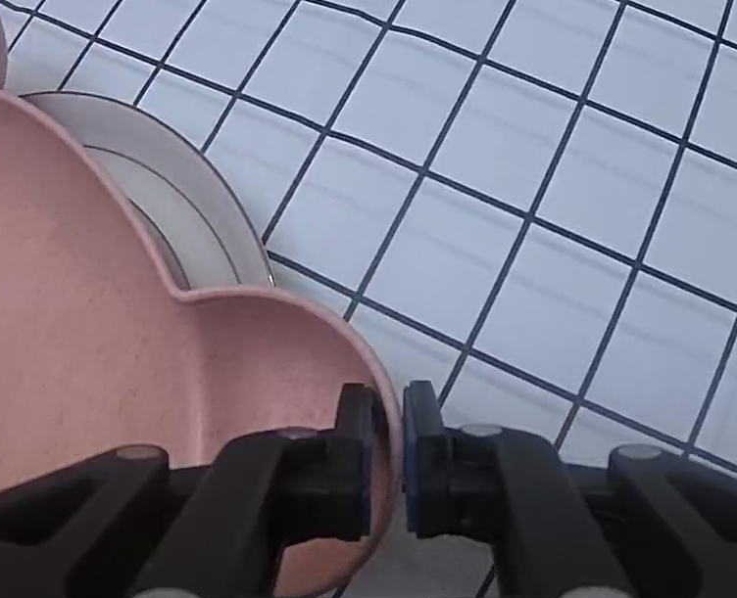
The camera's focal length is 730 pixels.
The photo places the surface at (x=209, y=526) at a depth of 3.0 inches.
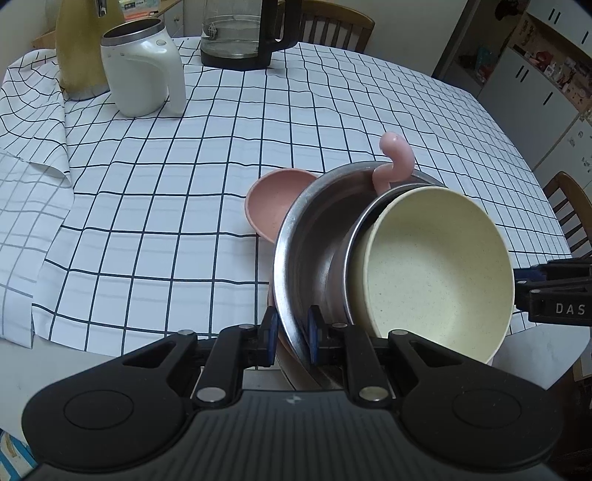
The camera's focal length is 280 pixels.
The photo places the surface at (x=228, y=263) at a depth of 9.7 inches.
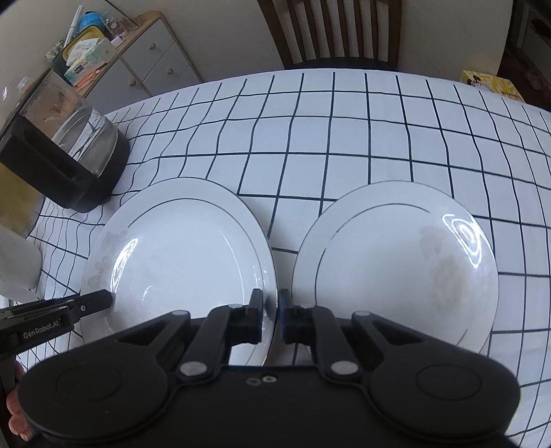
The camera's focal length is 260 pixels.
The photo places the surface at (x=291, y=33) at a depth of 27.1 inches.
